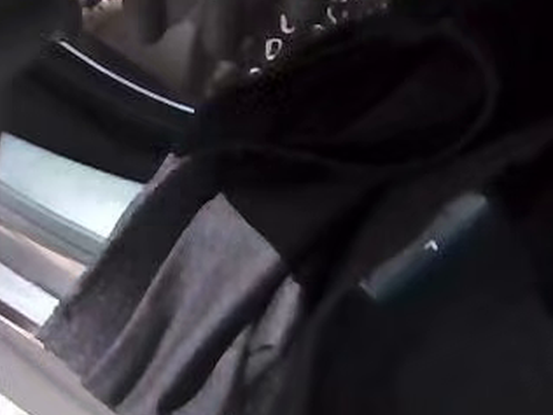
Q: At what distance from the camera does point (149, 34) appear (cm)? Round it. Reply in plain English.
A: Point (149, 34) is at a depth of 14 cm.
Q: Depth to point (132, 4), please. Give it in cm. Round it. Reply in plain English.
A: Point (132, 4) has a depth from the camera of 14 cm.
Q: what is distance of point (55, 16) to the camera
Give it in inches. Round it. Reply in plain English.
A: Point (55, 16) appears at a camera distance of 2 in.
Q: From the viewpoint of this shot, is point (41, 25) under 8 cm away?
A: Yes.
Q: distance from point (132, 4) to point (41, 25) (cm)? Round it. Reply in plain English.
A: Going straight from point (132, 4) to point (41, 25) covers 9 cm.
